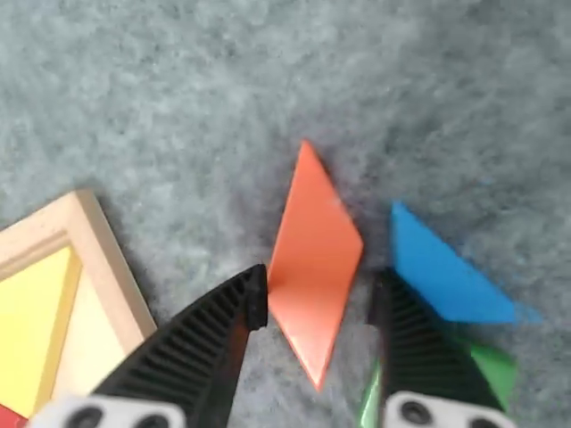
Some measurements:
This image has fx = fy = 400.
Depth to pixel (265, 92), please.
5.0in
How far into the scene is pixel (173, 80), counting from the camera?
5.2in
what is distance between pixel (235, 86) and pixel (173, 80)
0.8in
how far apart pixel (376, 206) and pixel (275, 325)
2.0in
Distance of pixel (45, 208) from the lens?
5.4in
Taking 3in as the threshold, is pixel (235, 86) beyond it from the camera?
Yes
